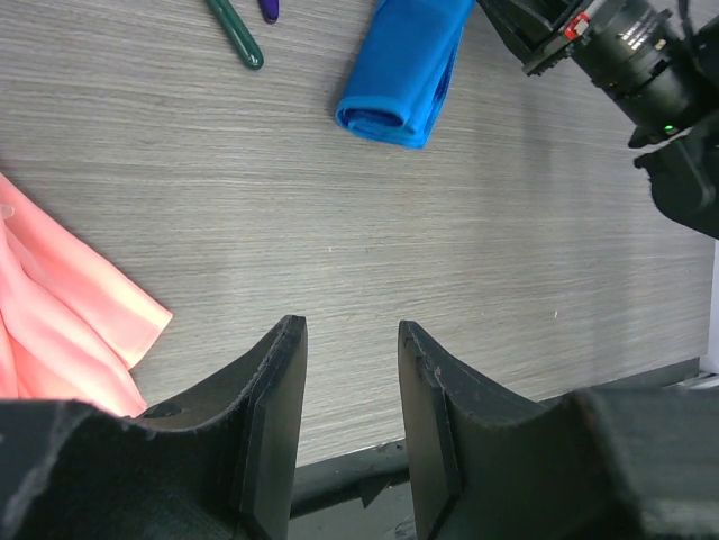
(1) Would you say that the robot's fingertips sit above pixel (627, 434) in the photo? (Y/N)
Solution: Y
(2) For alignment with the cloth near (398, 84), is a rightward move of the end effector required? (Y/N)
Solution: Y
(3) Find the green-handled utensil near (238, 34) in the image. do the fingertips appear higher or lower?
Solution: lower
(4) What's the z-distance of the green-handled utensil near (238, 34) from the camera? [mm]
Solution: 296 mm
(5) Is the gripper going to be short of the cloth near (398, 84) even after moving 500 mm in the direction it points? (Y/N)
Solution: N
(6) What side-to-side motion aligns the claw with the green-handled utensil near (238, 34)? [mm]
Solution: left by 77 mm
